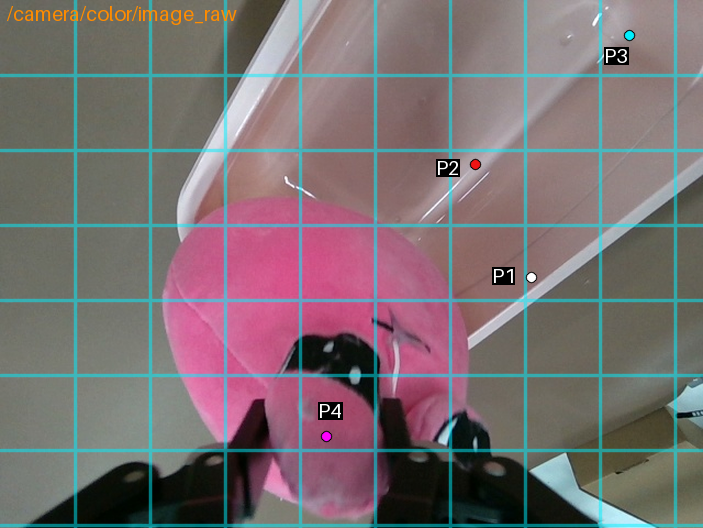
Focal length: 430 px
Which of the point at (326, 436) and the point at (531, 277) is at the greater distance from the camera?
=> point at (531, 277)
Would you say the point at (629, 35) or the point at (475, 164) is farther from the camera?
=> point at (475, 164)
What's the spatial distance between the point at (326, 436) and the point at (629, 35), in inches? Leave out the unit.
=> 14.2
